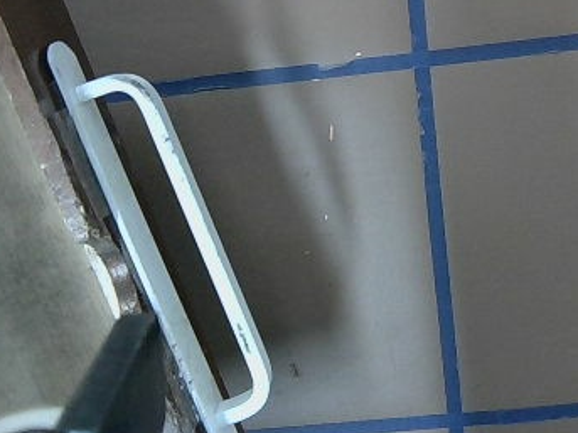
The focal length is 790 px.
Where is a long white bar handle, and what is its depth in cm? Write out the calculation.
Position in the image: (218, 411)
Edges: (103, 76), (245, 418)
Size in the image = √((245 - 103)² + (418 - 76)²) = 370 px
Physical size ≈ 16.8 cm
Distance = focal length × physical size / size in the image = 790 × 16.8 / 370 = 35.9 cm
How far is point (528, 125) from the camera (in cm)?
48.3
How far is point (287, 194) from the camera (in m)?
0.498
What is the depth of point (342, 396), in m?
0.516
